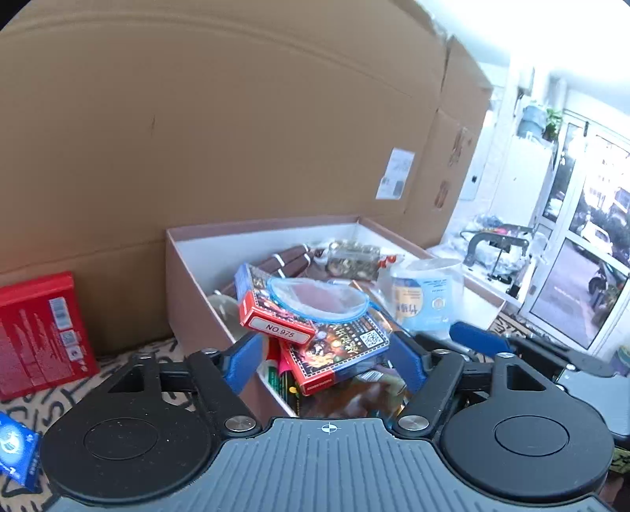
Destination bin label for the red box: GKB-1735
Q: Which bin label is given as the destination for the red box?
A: The red box should go to the bin labelled GKB-1735.
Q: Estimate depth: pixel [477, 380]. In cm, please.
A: 7.9
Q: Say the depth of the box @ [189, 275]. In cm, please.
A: 21.0
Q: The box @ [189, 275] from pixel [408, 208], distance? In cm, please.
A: 46.1
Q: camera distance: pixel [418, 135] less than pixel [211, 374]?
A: no
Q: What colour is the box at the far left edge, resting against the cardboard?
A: The box at the far left is red.
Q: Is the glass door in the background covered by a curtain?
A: No, the glass door has no curtain over it.
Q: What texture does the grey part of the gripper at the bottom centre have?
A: Parallel ridges
